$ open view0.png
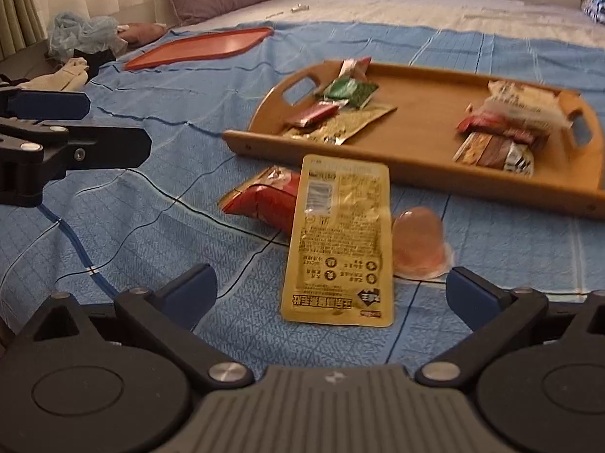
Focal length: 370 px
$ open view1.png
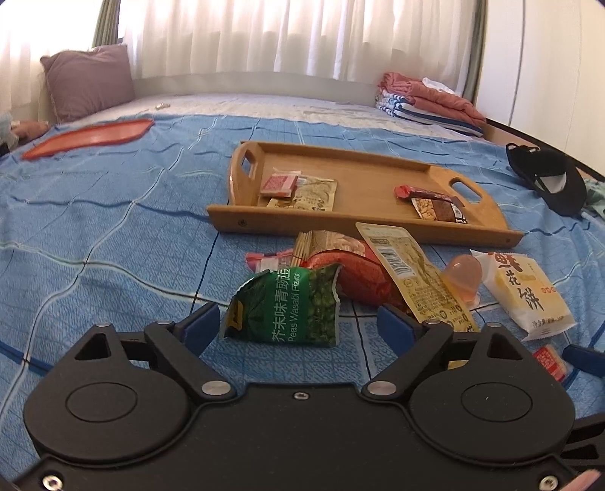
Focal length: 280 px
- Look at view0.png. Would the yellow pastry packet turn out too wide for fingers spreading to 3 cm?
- Yep
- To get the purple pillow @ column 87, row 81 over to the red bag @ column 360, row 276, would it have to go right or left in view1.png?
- Right
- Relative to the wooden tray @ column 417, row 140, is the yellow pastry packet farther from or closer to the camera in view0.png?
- Closer
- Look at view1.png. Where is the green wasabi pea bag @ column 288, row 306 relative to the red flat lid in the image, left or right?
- Right
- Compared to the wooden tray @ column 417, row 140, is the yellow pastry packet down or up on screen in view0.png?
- Down
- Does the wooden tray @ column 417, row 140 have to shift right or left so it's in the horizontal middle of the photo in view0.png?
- Left
